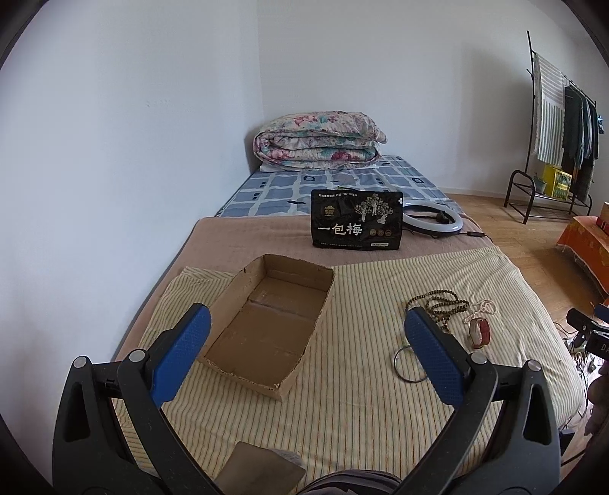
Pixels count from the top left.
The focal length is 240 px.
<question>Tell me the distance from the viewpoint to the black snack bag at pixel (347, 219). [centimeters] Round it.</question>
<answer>58 cm.</answer>
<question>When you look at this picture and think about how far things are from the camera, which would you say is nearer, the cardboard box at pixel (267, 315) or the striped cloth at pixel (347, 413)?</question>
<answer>The striped cloth.</answer>
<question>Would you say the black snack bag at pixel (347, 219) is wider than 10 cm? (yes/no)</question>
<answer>Yes.</answer>
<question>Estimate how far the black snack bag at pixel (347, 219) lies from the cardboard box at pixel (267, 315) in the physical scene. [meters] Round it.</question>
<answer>0.31 m.</answer>
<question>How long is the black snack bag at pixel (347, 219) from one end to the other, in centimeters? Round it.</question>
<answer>23 cm.</answer>
